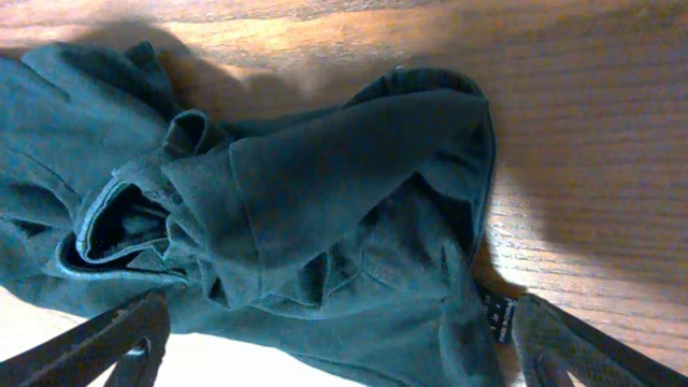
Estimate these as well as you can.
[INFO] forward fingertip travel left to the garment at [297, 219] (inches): 1.0
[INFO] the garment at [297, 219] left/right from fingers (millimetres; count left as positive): +14
